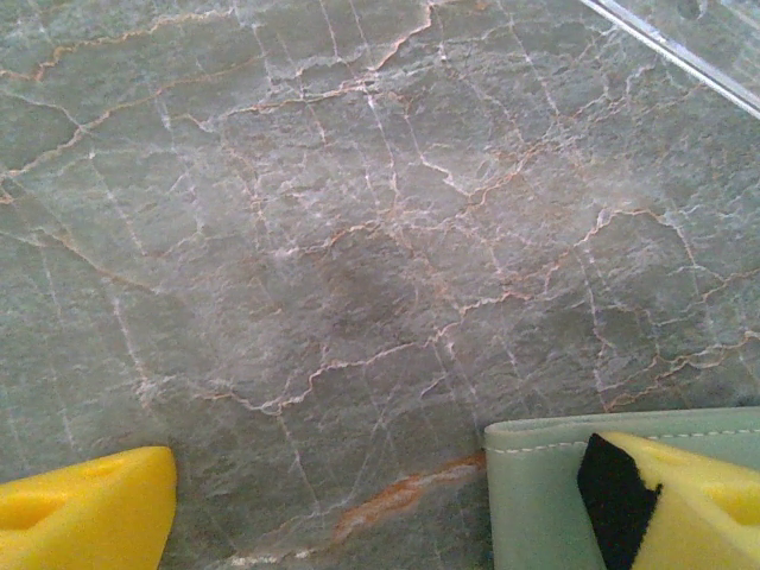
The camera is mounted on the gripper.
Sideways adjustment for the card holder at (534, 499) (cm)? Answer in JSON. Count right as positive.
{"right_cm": 3.2}
